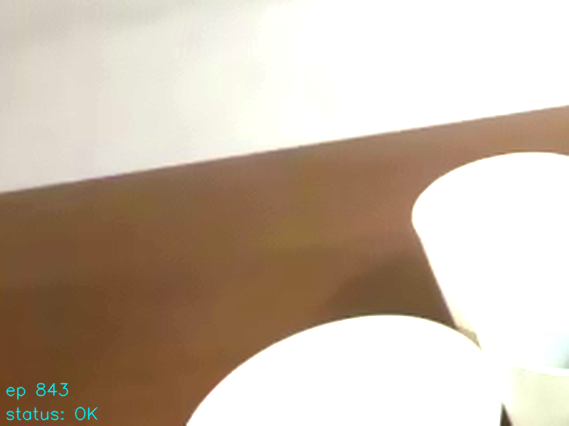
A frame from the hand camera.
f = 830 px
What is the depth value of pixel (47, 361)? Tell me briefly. 19.5 inches, roughly.
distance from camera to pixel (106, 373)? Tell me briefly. 18.3 inches or so.
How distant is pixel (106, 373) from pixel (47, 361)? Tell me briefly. My estimate is 1.8 inches.
